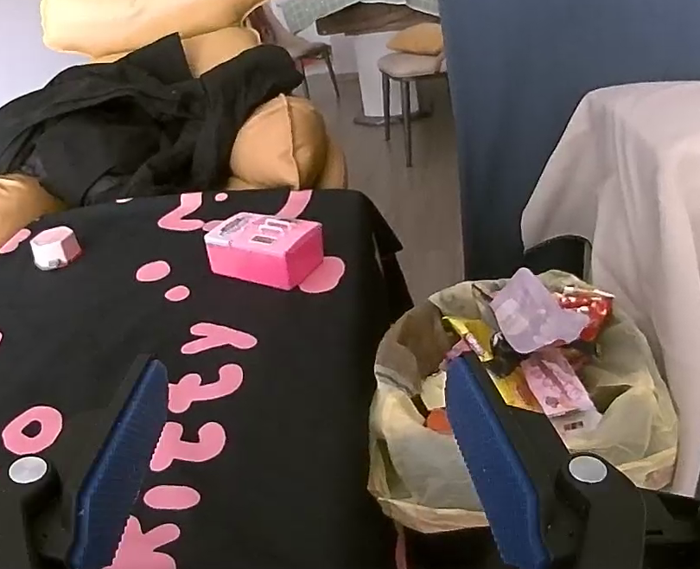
the pink box at (263, 250) camera range ... 53 centimetres
line length point (356, 422) to the table at (98, 341) ... 27 centimetres
the pink box at (263, 250) → the yellowish bag at (643, 410) length ... 37 centimetres
camera range to point (528, 453) ... 9 centimetres
nearer the camera, point (356, 422) or the table at (98, 341) ... point (356, 422)
range to the yellowish bag at (643, 410) ... 32 centimetres
Euclidean distance point (588, 504) to point (96, 65) ... 122 centimetres
depth reading for point (96, 65) ... 101 centimetres
